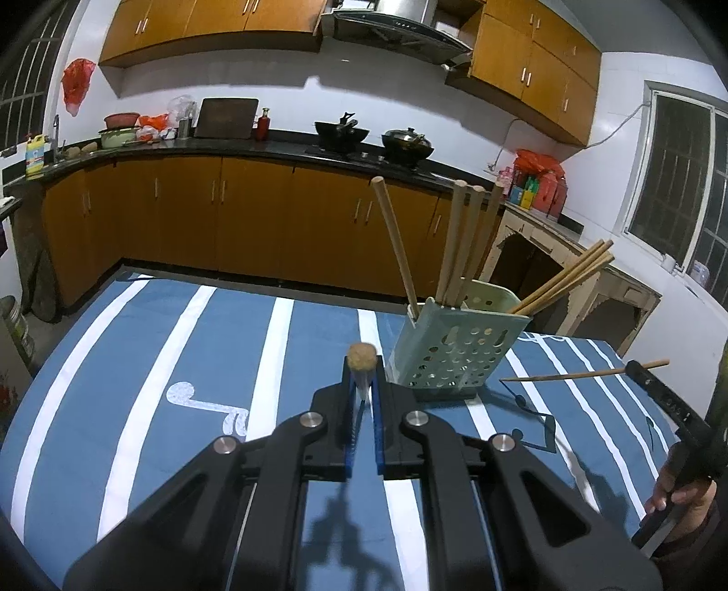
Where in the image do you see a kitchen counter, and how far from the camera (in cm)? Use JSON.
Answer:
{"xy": [228, 150], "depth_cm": 113.3}

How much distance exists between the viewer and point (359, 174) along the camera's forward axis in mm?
1291

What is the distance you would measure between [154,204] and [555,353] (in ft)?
6.13

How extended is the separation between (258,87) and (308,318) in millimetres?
1843

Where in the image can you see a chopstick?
(362,357)

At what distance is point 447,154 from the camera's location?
5.827ft

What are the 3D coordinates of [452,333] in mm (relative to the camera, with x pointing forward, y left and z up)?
(264, -87, -36)

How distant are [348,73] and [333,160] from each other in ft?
2.73

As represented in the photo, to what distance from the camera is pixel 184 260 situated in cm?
142.9

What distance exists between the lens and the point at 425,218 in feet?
4.76

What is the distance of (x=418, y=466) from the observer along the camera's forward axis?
67mm

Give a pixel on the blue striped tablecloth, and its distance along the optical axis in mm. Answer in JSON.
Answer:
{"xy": [182, 364], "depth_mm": 278}

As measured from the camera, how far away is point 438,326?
0.26 metres

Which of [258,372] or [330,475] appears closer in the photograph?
[330,475]

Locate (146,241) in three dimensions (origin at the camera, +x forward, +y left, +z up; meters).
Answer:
(1.310, 1.332, 0.340)

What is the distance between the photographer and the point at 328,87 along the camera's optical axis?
145.8 centimetres

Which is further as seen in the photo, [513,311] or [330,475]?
[513,311]

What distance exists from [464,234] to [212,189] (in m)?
1.45

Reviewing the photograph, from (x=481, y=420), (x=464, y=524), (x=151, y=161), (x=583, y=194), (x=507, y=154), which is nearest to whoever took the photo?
(x=464, y=524)

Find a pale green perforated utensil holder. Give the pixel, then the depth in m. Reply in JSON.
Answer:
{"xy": [455, 350], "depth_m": 0.282}

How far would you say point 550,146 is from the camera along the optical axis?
1.74 metres
